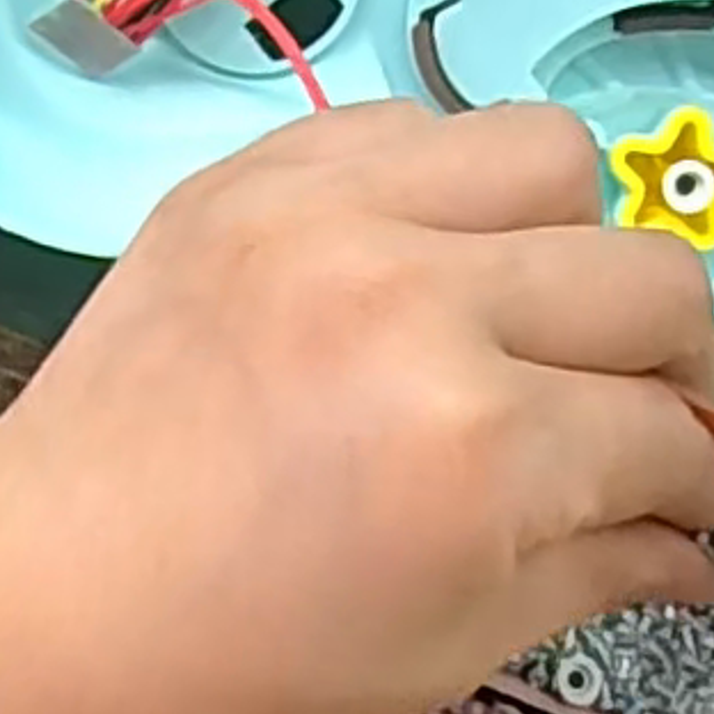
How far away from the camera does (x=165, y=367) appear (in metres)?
0.181

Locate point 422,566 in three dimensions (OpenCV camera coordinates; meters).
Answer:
(0.008, 0.024, 0.167)

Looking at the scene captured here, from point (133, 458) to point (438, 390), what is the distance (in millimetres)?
43

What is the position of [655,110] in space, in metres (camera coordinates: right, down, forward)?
(0.058, -0.048, 0.268)

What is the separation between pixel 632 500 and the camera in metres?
0.182

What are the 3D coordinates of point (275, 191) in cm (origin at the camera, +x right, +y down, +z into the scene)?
(-1.1, -2.2, 18.6)

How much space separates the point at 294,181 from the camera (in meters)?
0.186

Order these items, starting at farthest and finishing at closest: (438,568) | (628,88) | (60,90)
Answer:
1. (628,88)
2. (60,90)
3. (438,568)

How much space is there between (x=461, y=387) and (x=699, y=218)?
0.122 m

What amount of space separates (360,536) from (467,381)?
0.073 ft

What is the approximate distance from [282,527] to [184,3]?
0.365ft

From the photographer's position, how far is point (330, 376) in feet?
0.544

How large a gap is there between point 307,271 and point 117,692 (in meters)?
0.058

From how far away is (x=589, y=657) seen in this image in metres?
0.308

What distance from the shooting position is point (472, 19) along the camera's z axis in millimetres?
247

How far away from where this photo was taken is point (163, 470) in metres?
0.177

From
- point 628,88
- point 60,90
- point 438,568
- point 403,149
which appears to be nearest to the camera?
point 438,568

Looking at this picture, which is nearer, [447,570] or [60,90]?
[447,570]

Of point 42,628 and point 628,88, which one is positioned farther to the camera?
point 628,88

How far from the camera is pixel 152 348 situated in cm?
18.5

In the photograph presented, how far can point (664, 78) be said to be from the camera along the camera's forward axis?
0.883 feet

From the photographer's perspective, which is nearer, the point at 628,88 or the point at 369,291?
the point at 369,291

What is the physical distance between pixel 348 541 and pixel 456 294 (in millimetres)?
32
